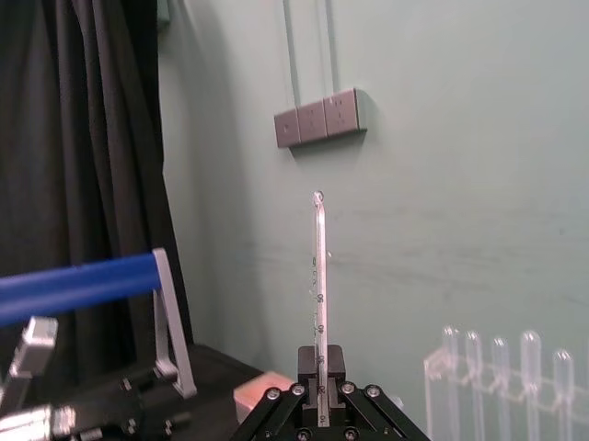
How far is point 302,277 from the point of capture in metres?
1.025

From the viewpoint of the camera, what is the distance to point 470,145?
653mm

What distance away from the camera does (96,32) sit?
1031mm

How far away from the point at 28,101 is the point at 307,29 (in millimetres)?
893

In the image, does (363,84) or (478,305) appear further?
(363,84)

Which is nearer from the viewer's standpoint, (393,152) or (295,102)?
(393,152)

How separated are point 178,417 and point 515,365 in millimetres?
579

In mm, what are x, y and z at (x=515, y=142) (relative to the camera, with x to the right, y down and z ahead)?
(364, -140, 601)

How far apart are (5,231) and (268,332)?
866 mm

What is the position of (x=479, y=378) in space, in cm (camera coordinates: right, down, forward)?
(17.0, 14.4, 33.8)

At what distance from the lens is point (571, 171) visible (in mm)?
554

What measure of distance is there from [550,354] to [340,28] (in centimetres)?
77.0

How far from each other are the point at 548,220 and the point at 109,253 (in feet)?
3.733

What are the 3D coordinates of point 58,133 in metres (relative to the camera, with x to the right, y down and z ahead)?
(-0.745, -0.289, 1.116)

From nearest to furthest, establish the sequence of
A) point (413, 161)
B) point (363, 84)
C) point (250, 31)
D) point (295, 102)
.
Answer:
point (413, 161) < point (363, 84) < point (295, 102) < point (250, 31)

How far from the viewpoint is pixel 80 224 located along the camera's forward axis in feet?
3.535

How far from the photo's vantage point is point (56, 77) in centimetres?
111.7

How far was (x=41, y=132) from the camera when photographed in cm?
110.5

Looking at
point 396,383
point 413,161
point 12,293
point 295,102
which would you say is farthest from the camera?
point 295,102

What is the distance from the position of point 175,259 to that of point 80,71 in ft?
2.107

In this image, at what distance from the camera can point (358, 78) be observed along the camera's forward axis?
797mm

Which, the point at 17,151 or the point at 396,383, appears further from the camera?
the point at 17,151

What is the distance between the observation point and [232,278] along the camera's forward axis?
50.47 inches
